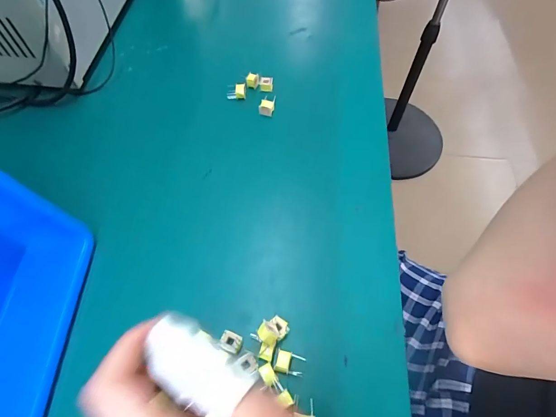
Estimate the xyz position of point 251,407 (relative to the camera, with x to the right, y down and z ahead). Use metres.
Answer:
(-0.011, 0.086, 0.149)

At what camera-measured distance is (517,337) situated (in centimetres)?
16.3

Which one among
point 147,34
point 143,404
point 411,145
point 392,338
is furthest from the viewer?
point 411,145

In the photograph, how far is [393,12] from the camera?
45.34 inches

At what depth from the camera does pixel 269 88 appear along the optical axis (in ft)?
1.437

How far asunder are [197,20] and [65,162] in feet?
1.298

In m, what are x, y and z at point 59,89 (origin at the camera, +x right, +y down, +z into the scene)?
(-0.280, -0.153, 0.440)

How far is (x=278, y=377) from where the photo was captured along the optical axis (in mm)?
265

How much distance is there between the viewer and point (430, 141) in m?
1.294

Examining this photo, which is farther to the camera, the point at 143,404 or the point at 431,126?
the point at 431,126

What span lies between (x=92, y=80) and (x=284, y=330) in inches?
15.77

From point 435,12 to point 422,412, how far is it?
3.345 feet

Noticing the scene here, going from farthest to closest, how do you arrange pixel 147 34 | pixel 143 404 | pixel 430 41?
pixel 430 41
pixel 147 34
pixel 143 404

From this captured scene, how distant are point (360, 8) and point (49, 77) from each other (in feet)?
1.448

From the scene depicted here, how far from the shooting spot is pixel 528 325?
15.5 centimetres

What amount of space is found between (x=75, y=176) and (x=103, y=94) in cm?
12.6

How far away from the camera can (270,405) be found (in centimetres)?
15.6

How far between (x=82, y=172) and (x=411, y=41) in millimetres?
1199

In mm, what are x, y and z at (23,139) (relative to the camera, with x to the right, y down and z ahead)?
(-291, -79, 393)

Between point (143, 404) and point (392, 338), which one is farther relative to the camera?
point (392, 338)

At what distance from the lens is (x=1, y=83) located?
444 millimetres

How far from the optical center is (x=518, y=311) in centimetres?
15.7

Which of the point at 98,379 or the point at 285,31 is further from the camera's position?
the point at 285,31
